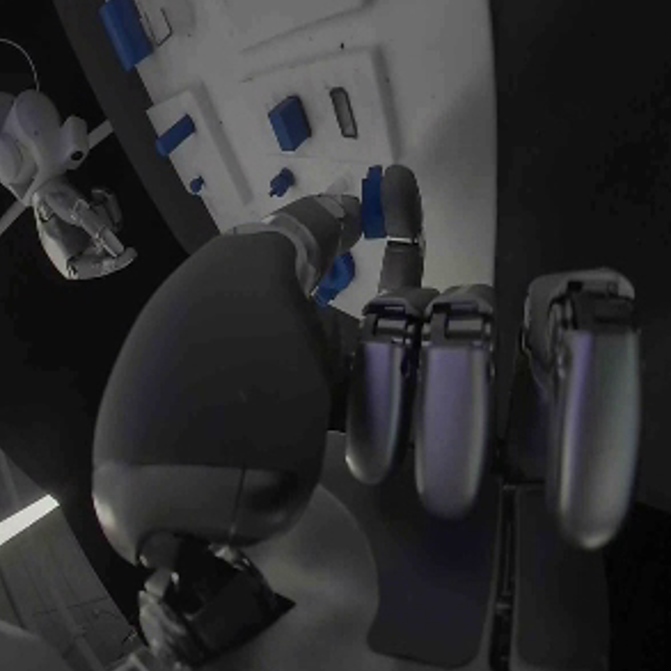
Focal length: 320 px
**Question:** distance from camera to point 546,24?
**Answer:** Looks like 7.3 cm.

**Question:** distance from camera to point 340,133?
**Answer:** Looks like 15.9 cm.

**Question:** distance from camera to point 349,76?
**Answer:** Looks like 12.8 cm.

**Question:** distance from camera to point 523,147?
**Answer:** Looks like 11.3 cm.

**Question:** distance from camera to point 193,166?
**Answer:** Looks like 31.6 cm.

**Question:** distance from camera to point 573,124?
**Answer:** Looks like 9.1 cm.

